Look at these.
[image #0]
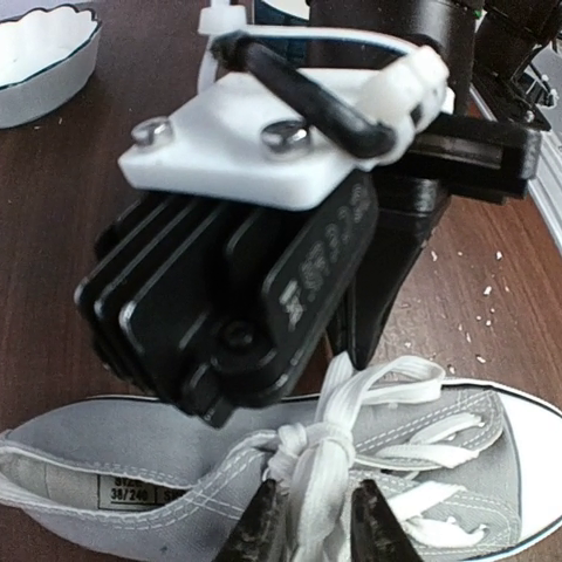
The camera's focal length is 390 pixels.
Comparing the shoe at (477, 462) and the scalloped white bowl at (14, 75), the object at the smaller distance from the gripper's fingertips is the shoe.
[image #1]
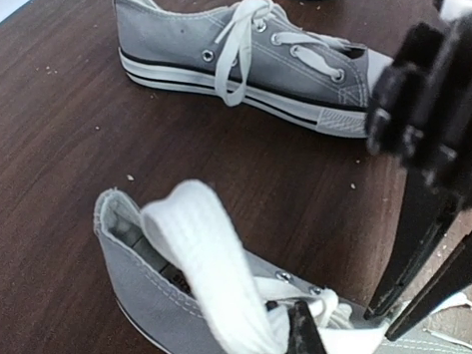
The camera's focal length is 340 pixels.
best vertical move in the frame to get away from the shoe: down
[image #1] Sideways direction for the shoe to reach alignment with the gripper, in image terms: right.
